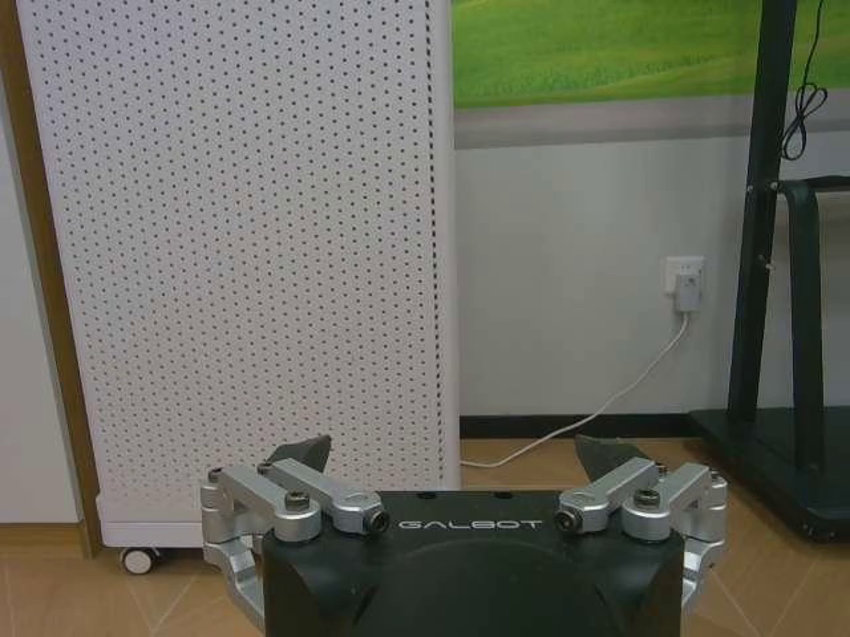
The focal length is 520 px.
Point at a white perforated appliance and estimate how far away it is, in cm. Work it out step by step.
Position in the image: (249, 151)
Edge pixels: (65, 273), (452, 266)
Span in the image = √((452 - 65)² + (273 - 266)²) = 387 px
Physical span ≈ 54.1 cm
Depth = focal length × physical span / span in the image = 520 × 54.1 / 387 = 72.7 cm
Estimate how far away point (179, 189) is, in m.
0.693
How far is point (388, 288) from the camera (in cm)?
69.9
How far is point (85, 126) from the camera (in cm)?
68.2
